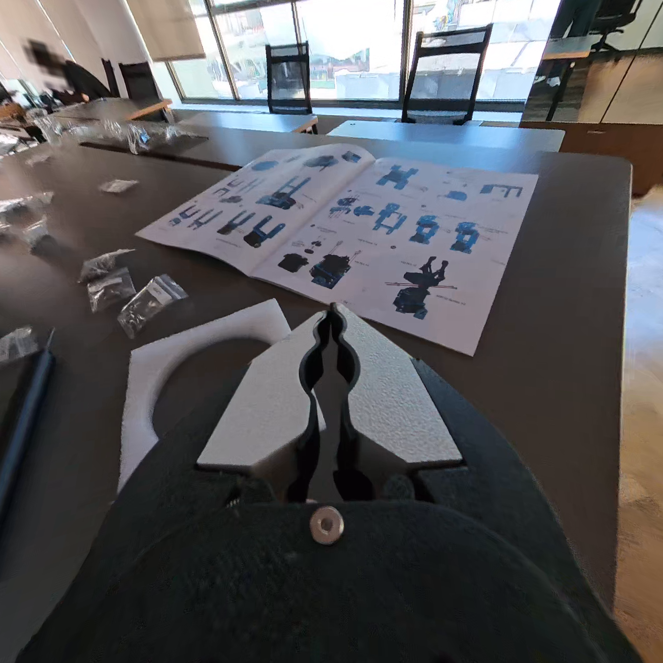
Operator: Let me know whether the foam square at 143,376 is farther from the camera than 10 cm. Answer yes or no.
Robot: yes
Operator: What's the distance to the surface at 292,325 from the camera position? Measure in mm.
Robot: The surface at 292,325 sits 226 mm from the camera.
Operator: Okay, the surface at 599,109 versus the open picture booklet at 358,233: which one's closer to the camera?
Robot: Of the two, the surface at 599,109 and the open picture booklet at 358,233, the one nearest the camera is the open picture booklet at 358,233.
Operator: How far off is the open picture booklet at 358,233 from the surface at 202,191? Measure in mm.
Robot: Straight-line distance, the surface at 202,191 to the open picture booklet at 358,233: 272 mm.
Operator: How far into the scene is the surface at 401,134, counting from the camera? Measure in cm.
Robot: From the lens, the surface at 401,134 is about 155.8 cm away.
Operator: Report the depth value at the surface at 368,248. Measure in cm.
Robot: The z-distance from the camera to the surface at 368,248 is 27.8 cm.
